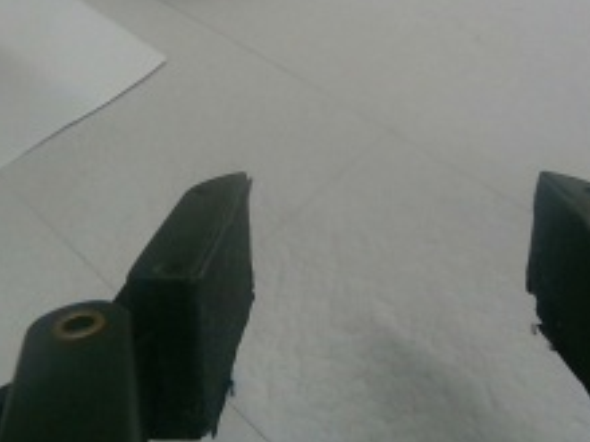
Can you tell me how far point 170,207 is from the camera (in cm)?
16.8

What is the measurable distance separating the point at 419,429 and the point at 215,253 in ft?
0.24

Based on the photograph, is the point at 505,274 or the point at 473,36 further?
the point at 473,36

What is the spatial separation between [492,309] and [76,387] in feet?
0.35

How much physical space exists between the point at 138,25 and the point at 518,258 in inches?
6.40

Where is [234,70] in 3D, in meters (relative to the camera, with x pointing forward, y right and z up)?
(0.203, -0.021, 0.053)

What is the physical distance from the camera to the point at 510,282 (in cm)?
14.6

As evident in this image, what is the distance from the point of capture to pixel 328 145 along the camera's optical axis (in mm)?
179

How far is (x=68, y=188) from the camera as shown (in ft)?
0.57

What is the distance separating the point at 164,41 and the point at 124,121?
0.04m

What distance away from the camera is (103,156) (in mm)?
182

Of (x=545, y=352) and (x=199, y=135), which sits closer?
(x=545, y=352)

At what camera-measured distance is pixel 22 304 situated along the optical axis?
152 millimetres

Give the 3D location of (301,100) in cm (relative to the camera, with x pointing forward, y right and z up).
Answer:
(19.2, 0.3, 4.0)

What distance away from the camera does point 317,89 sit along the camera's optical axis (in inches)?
7.69

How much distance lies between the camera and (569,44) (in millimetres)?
203

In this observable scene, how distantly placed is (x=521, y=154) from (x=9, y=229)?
0.15 m

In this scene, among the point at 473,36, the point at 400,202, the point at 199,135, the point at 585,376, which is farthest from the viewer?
the point at 473,36

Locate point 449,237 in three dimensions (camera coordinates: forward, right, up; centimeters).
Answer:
(15.6, 4.2, -0.4)

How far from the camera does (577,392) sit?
0.13 metres

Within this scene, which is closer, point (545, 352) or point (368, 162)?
point (545, 352)

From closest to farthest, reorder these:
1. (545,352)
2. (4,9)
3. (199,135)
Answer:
(545,352) → (199,135) → (4,9)

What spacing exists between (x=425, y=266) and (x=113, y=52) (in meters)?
0.14
